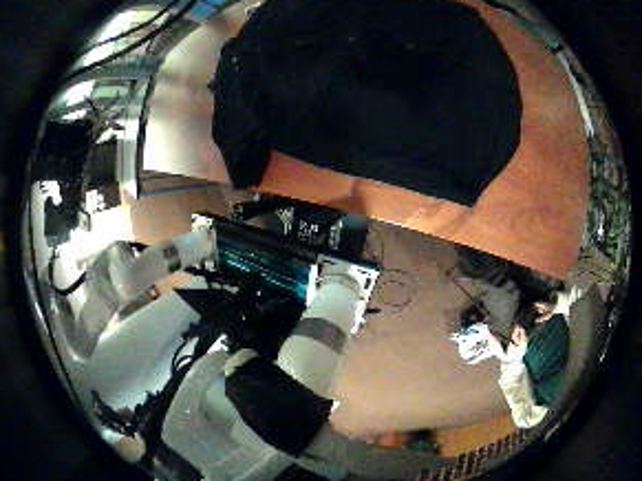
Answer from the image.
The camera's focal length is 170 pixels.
Say whether pixel (186, 146) is located less than 20 centimeters from the camera that shot this. -> Nope
Tell me the distance between the camera and pixel (343, 140). Answer in cm. Number only. -> 21.8
Report the depth value at pixel (429, 232). Answer in cm. Number only. -> 21.8
What is the depth value of pixel (382, 298) (cm)? Number only. -> 114.0
camera-to-pixel (433, 336) minus camera-to-pixel (281, 285) (cm)? Number only. -> 65.3
Measure the straight-line distance from pixel (186, 146) to pixel (345, 133). Answer in cm. Number only. -> 44.5
How far back from the lens is pixel (345, 133) (cm)? Number only. -> 21.3
